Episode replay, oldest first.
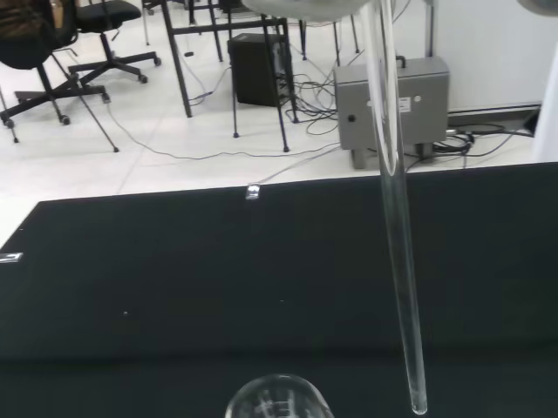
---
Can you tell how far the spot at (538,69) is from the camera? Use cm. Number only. 230.1
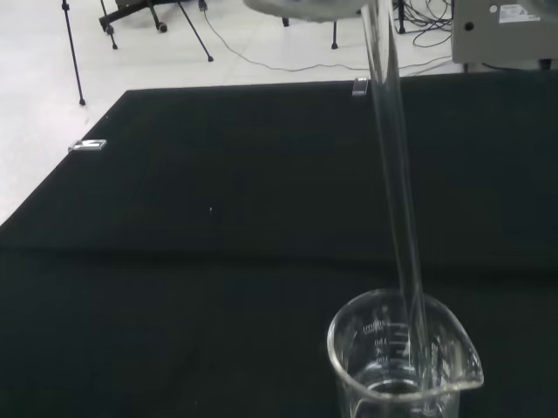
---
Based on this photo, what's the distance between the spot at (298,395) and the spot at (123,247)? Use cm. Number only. 23.6
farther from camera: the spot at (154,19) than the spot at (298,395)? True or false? true
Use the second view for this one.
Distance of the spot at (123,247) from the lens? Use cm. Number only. 50.4
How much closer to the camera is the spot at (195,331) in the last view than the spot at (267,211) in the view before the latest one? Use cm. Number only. 33.7
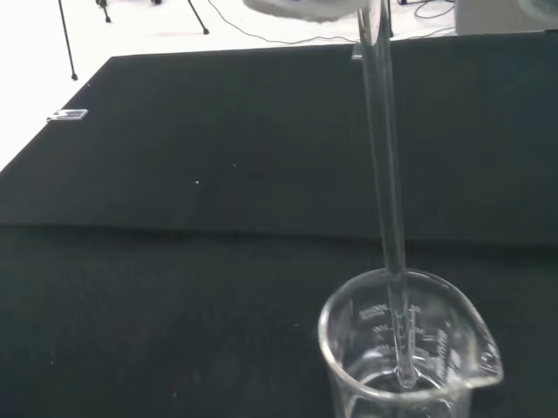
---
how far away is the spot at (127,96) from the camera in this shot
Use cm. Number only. 63.9
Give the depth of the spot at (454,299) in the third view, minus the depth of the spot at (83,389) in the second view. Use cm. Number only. -14.9
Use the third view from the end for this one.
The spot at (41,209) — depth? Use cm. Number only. 82.5
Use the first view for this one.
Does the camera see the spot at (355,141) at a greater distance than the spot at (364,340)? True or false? true
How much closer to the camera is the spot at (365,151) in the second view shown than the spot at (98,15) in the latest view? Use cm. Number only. 241.0
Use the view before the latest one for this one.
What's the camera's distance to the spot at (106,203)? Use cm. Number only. 56.5
